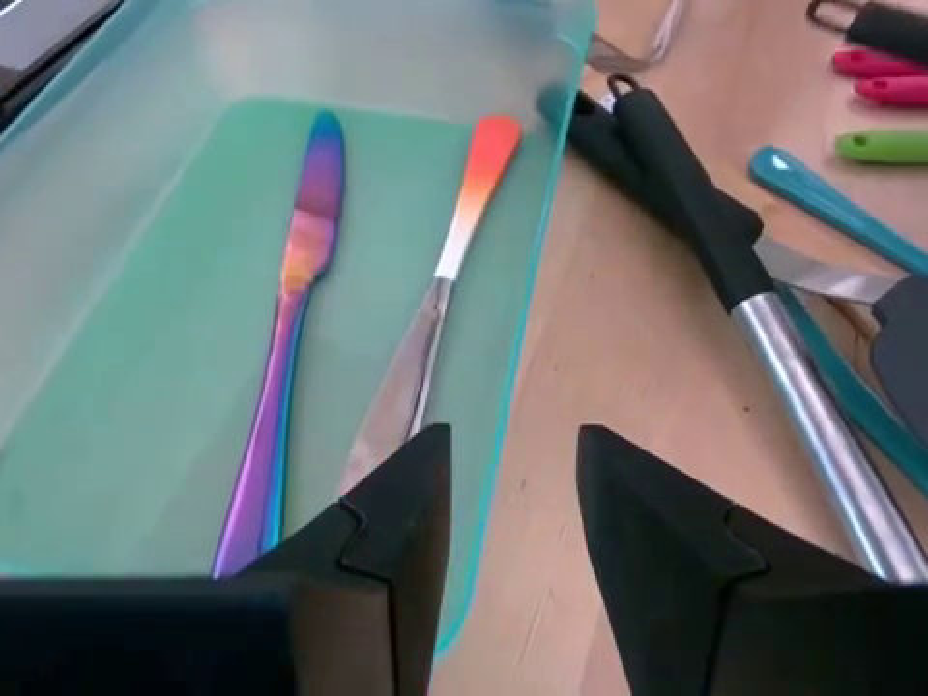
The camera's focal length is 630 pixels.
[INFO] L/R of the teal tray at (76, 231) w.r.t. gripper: left
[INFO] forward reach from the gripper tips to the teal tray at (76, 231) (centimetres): 17.9
